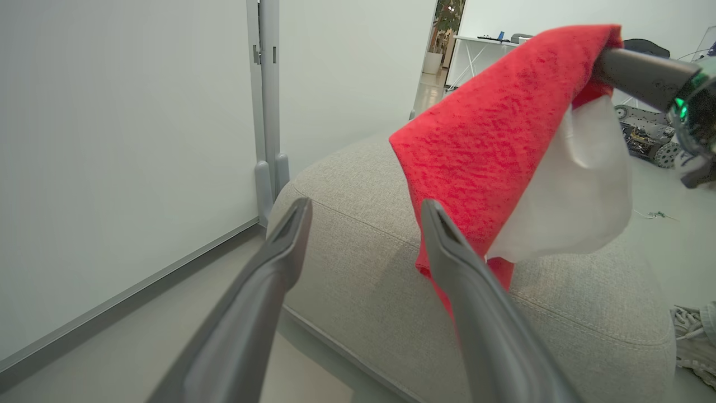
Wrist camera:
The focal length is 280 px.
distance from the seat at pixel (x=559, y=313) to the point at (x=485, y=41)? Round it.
399 centimeters.

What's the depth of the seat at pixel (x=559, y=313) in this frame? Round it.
27 centimeters.

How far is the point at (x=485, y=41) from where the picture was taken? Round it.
342 centimeters.

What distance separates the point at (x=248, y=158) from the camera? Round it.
65 centimeters.

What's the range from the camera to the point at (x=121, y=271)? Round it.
48 centimeters.

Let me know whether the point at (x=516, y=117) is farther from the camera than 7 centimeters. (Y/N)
Y.

